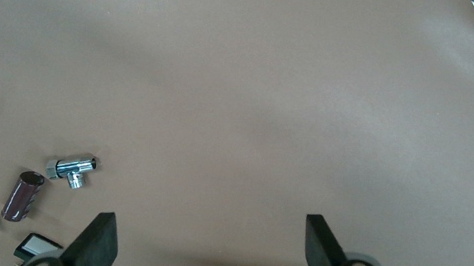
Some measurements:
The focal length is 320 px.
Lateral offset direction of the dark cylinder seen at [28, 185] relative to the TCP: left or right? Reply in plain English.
From the hand's current position, the dark cylinder seen at [28, 185] is to the left.
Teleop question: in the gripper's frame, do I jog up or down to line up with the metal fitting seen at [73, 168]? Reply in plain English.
In the tool frame, pointing straight at the metal fitting seen at [73, 168] requires the gripper to move down.
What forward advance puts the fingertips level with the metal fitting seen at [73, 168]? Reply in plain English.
The remaining forward travel before the fingers are even with the metal fitting seen at [73, 168] is 24.2 centimeters.
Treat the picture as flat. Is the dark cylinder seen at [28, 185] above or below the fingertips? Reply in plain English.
In the picture, the dark cylinder seen at [28, 185] is above the fingertips.
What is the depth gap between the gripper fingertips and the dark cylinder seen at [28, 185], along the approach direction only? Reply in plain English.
The axial distance from the jaws to the dark cylinder seen at [28, 185] is 23.7 centimeters.
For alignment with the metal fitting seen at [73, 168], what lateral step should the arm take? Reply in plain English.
Measured left/right from the fingertips, the metal fitting seen at [73, 168] sits 19.2 centimeters to the left.
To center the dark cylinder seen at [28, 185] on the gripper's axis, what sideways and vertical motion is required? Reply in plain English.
The sideways and vertical offset from the gripper's axis to the dark cylinder seen at [28, 185] is 24.9 centimeters to the left and 5.4 centimeters down.
